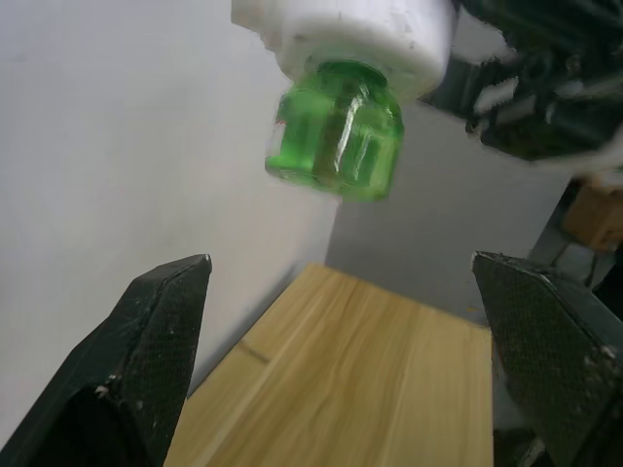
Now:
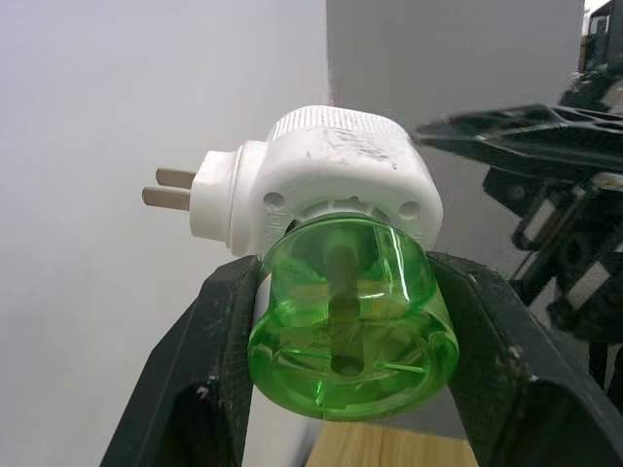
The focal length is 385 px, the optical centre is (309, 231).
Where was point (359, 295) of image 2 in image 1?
moved
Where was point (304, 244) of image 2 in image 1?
moved
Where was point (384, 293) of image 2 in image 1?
moved
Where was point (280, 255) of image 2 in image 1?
moved
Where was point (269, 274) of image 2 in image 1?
on the gripper
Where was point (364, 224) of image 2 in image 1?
moved
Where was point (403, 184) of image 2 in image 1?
moved
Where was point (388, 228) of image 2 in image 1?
moved
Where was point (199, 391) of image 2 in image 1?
on the gripper
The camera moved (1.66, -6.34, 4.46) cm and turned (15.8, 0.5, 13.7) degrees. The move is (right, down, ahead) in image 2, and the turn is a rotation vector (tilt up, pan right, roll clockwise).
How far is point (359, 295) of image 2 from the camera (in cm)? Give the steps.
Same point in image 1: it moved, so can't triangulate
Depth by eye ~ 7.0 cm
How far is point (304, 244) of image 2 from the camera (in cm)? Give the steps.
Same point in image 1: it moved, so can't triangulate
Depth by eye ~ 8.2 cm
